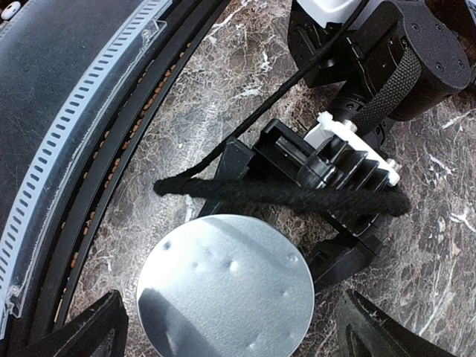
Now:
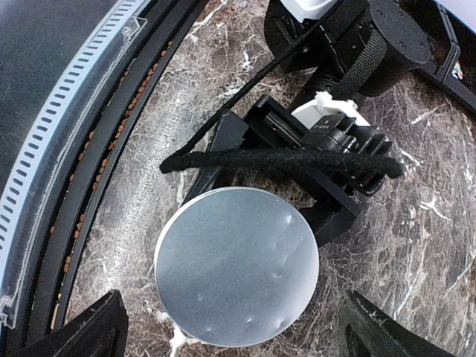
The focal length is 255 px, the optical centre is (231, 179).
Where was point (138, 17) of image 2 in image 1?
[158, 20]
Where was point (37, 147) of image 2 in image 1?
[54, 145]
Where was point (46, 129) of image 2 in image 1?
[64, 128]
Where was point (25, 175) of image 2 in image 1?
[42, 171]
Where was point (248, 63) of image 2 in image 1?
[267, 63]
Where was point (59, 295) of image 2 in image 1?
[64, 289]
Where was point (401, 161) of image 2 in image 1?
[430, 168]
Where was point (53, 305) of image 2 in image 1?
[57, 298]
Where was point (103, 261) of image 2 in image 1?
[108, 259]
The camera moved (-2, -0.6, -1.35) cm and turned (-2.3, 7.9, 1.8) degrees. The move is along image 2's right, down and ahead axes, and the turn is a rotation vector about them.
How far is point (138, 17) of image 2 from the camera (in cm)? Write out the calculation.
In image 1: (158, 20)
Lens distortion: too large to triangulate
Estimated depth ≈ 27.8 cm
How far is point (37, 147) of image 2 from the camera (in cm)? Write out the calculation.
In image 1: (54, 145)
Lens distortion: too large to triangulate
Estimated depth ≈ 22.4 cm
